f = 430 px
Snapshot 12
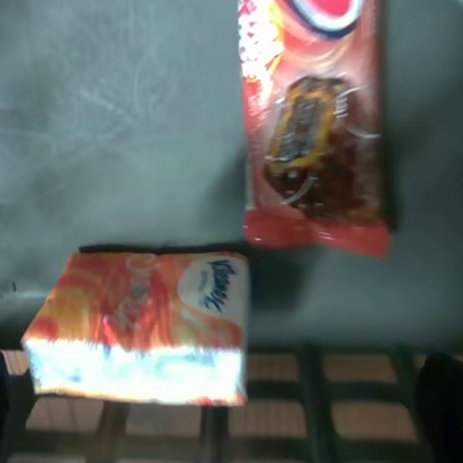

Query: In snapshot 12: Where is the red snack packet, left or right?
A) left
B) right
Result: B
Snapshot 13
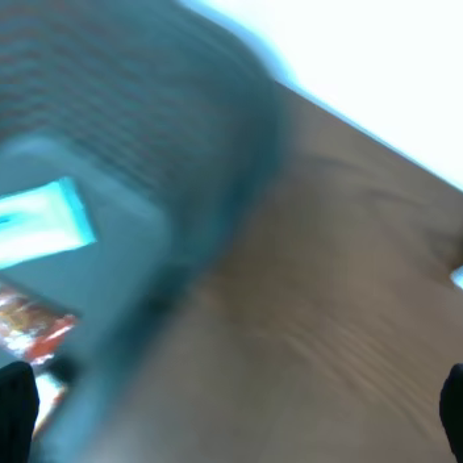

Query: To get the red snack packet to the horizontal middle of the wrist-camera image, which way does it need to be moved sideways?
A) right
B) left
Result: A
